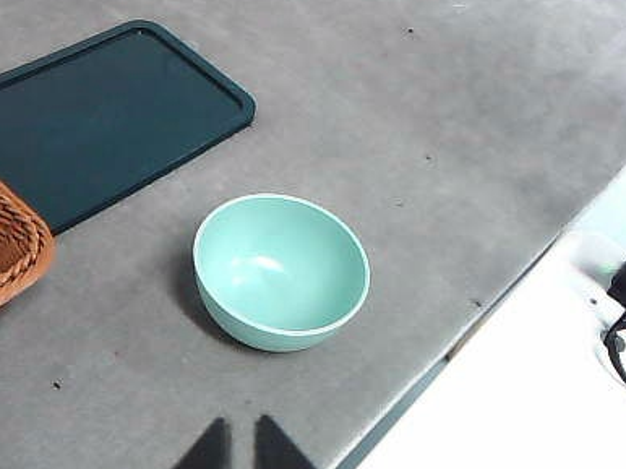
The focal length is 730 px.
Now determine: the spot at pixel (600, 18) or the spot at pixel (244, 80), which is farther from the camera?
The spot at pixel (600, 18).
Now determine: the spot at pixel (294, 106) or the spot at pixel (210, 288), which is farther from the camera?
The spot at pixel (294, 106).
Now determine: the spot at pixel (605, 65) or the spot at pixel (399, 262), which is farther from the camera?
The spot at pixel (605, 65).
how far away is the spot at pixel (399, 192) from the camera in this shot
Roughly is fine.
643mm.
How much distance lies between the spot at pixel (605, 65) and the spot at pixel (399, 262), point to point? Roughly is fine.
426mm.
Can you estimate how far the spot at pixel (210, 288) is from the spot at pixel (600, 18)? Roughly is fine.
681mm.
